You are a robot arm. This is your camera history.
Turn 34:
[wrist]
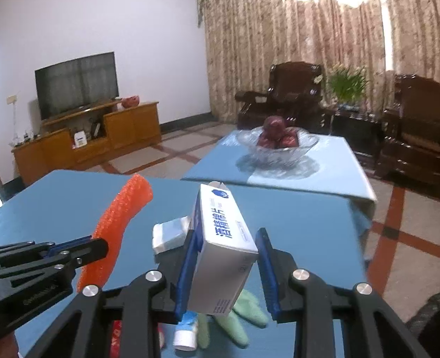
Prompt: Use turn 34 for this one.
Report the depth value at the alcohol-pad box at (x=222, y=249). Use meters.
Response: 0.10

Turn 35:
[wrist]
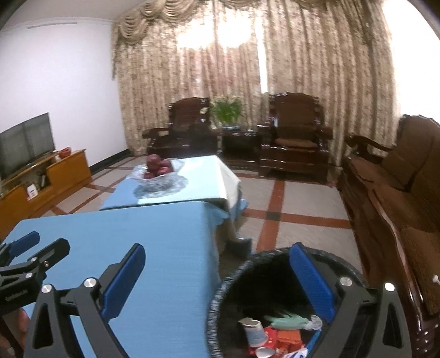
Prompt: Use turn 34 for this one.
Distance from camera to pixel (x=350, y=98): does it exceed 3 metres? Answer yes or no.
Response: No.

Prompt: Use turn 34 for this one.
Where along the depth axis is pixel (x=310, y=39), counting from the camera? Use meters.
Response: 2.12

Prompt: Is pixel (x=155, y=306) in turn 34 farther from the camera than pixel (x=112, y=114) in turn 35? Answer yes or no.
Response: No.

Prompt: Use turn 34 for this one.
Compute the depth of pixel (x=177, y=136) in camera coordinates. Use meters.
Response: 3.17

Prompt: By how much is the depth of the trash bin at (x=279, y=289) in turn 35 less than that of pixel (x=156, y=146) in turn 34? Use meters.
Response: 2.44

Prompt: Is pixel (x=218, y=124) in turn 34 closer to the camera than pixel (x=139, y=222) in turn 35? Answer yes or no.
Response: No.

